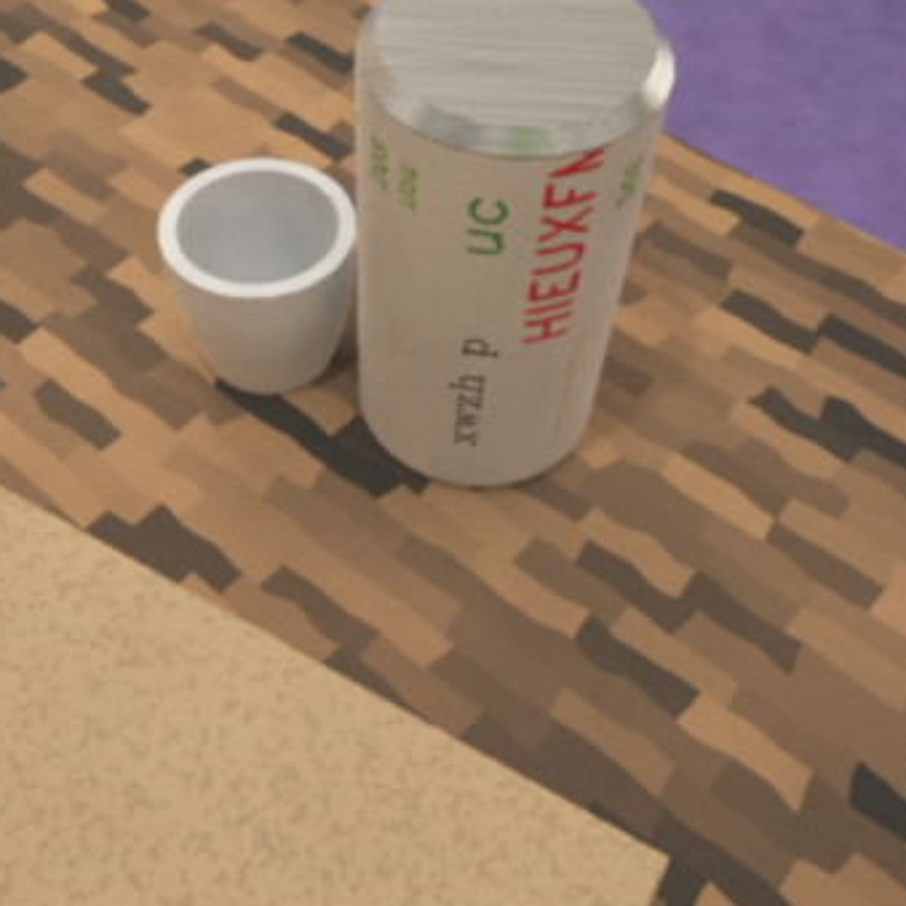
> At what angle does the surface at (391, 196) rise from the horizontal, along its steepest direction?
90°
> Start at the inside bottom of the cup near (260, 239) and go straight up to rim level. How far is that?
4 cm
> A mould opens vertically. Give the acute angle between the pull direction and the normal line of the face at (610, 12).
0°
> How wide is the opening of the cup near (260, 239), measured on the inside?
4 cm
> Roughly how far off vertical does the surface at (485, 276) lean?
0°
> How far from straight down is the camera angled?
35°
